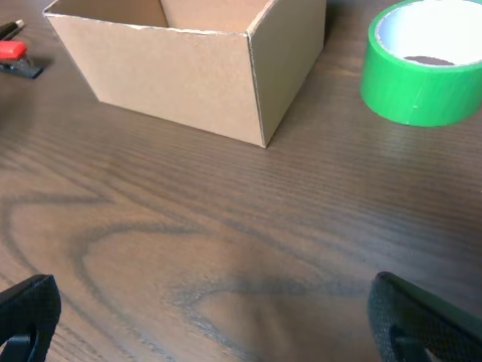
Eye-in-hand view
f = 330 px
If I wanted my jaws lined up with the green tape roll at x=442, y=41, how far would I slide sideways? 7.3 inches right
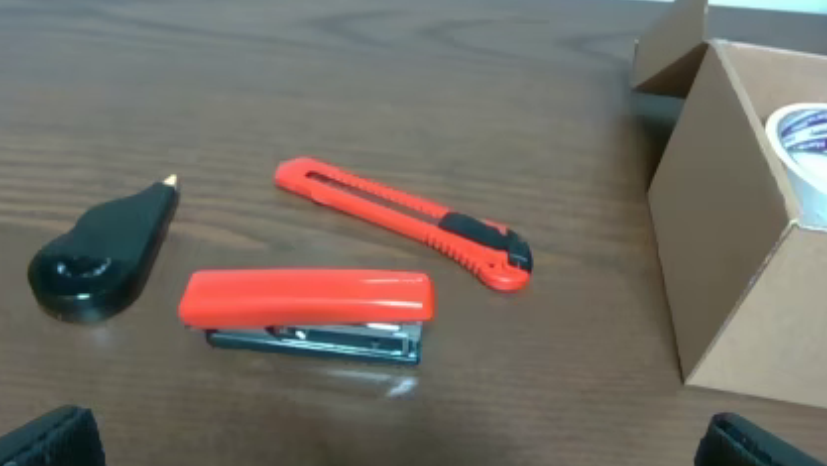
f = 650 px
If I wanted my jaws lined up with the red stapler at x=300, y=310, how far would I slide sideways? 1.5 inches left
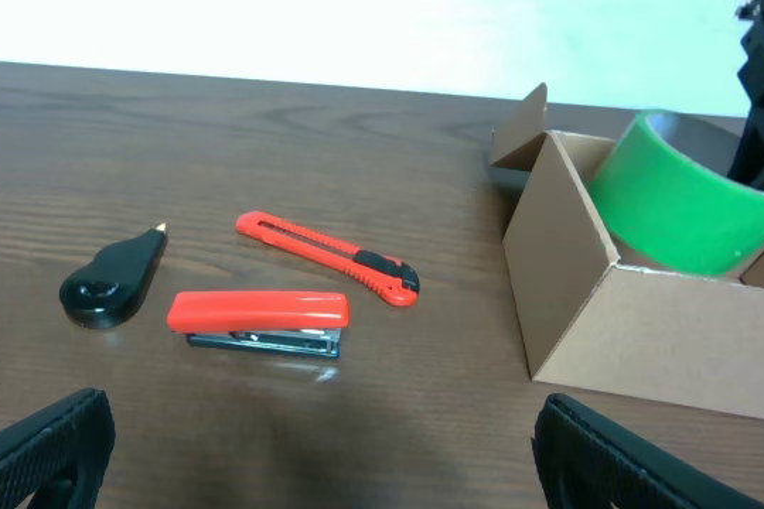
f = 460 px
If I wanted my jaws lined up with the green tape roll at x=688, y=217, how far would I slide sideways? 7.4 inches right
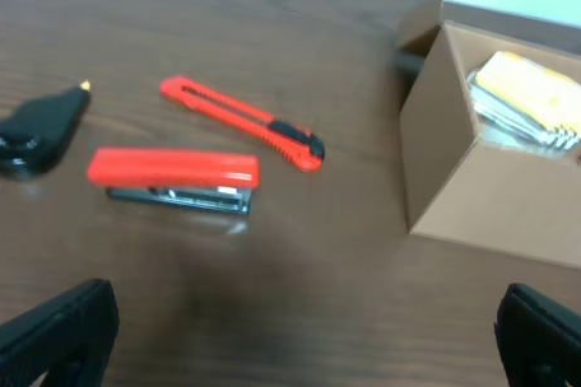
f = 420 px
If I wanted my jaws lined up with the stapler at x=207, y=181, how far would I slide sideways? 2.4 inches left
